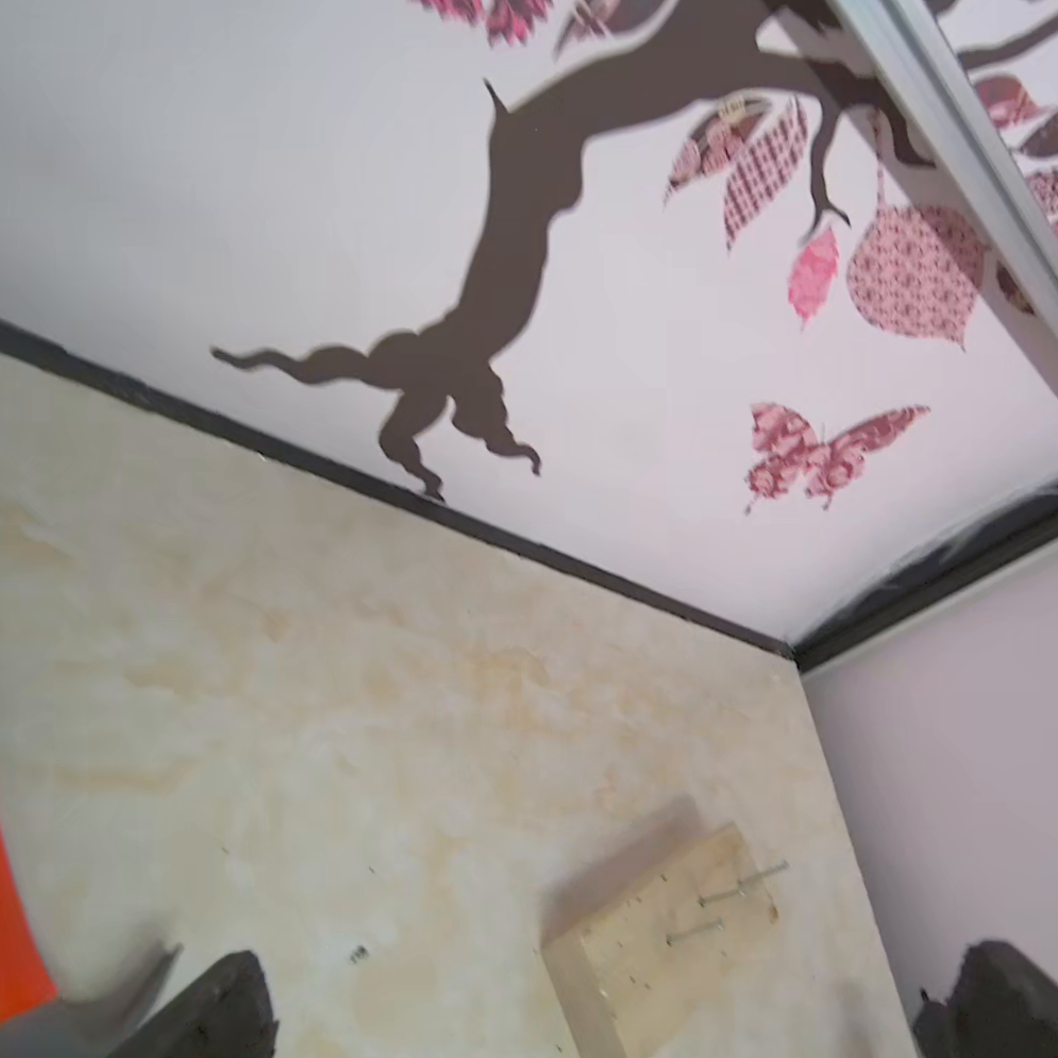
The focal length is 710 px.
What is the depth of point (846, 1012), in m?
0.646
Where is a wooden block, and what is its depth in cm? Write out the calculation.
Pixel: (631, 974)
Opposite edges: (620, 893), (699, 1003)
Apparent size = √((699 − 620)² + (1003 − 893)²) = 135 px
True size ≈ 8.7 cm
Depth = focal length × true size / apparent size = 710 × 8.7 / 135 = 45.8 cm
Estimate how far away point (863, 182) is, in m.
0.465
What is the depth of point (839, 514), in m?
0.773
